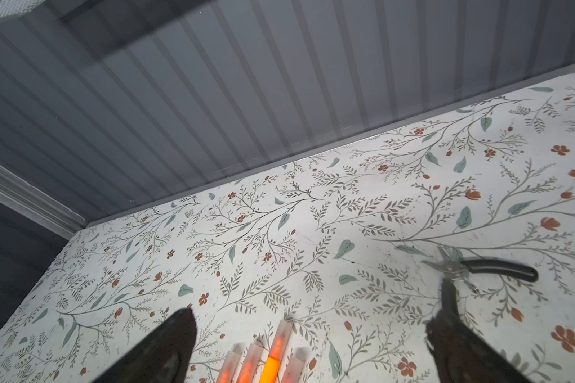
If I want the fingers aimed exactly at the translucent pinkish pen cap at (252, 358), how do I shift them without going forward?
2.6 inches left / 7.6 inches down
